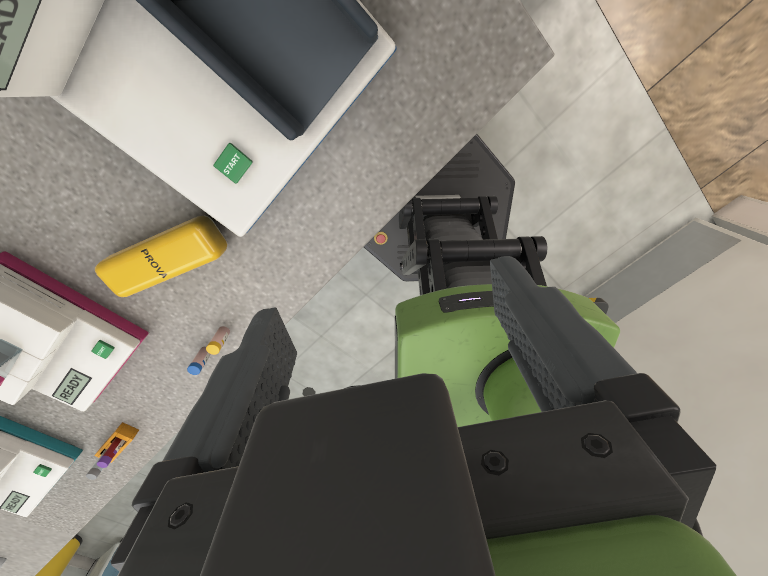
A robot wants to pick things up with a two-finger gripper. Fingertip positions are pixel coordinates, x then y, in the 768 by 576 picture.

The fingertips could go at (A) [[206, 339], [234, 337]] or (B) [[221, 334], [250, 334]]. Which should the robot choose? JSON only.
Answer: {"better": "A", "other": "finger_hits_object"}

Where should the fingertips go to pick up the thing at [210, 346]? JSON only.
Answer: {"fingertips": [[208, 331], [231, 342]]}

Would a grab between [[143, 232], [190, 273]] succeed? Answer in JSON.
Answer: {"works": true}

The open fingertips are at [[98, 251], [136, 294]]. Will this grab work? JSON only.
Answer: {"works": false, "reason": "off_balance"}

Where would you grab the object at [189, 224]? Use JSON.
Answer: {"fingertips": [[147, 229], [184, 276]]}

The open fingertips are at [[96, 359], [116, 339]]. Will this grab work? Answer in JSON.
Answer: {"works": true}

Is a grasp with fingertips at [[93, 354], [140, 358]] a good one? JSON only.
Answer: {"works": false, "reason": "slips"}

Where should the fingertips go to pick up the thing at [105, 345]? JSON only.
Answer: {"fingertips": [[79, 346], [127, 351]]}

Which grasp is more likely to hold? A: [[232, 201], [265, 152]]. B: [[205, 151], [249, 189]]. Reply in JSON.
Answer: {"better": "B", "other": "slips"}

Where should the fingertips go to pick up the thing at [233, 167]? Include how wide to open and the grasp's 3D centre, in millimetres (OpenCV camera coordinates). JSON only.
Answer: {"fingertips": [[212, 146], [253, 179]], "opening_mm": 56, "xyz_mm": [-179, -149, 414]}

